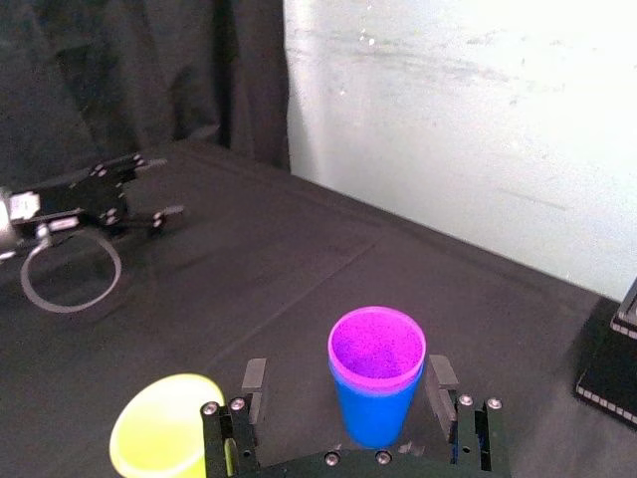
Measured in 3D, the distance from the yellow-green cup located at (164, 436) to the blue cup located at (373, 412) is 13.6cm.
Measured in 3D, the distance from pixel (548, 219) to pixel (313, 427) is 57.9cm.
Measured in 3D, the distance from pixel (552, 281) to pixel (161, 90) is 79.3cm.
Measured in 3D, the distance from pixel (543, 308) to pixel (396, 239) is 19.0cm.
In the depth comparison of the blue cup located at (373, 412) and pixel (543, 308), the closer one is the blue cup located at (373, 412).
In this image, the depth of the yellow-green cup located at (164, 436) is roughly 25.0cm.
Checking pixel (396, 239) against pixel (35, 372), the farther from the camera turns out to be pixel (396, 239).
